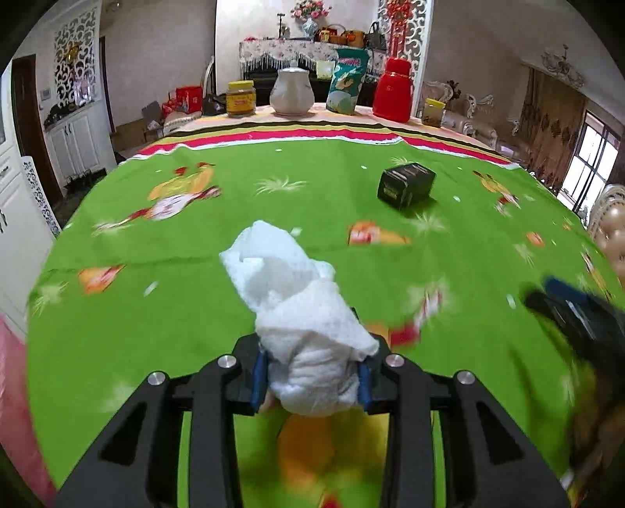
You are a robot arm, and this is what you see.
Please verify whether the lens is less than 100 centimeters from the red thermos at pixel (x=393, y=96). yep
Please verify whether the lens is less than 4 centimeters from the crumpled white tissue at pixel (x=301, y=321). nope
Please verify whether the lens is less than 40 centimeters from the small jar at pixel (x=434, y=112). nope
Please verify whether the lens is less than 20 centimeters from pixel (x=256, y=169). nope
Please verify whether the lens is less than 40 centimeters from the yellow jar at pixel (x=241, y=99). nope
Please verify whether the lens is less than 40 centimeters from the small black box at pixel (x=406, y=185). yep
